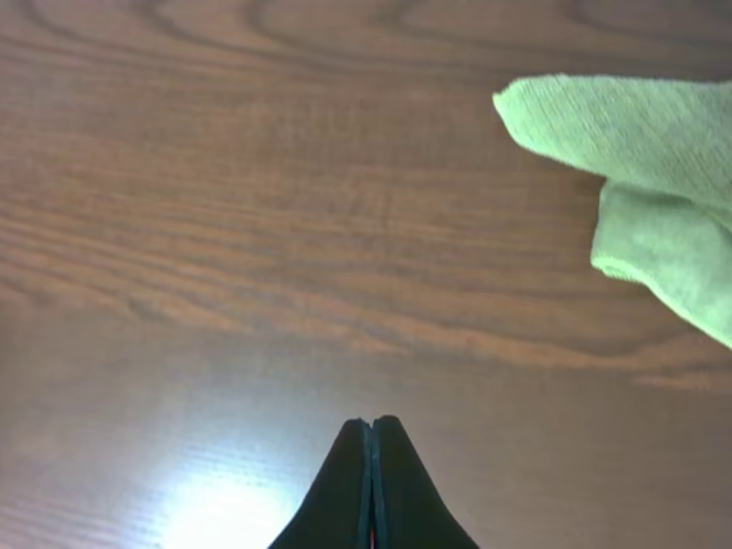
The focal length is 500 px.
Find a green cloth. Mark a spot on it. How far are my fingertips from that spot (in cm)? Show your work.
Where the fingertips would meet: pixel (363, 454), depth ≈ 9.5 cm
Green cloth: pixel (723, 157), depth ≈ 26.5 cm
Ahead = object depth - fingertip depth = 26.5 - 9.5 = 17.0 cm
Right of the fingertips ≈ 19.5 cm
Down from the fingertips ≈ -9.7 cm
Total distance = √(ahead² + right² + down²) = √(17.0² + 19.5² + (-9.7)²) = 27.6 cm
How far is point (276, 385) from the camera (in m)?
0.34
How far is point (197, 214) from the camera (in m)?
0.36
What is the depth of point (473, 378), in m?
0.32
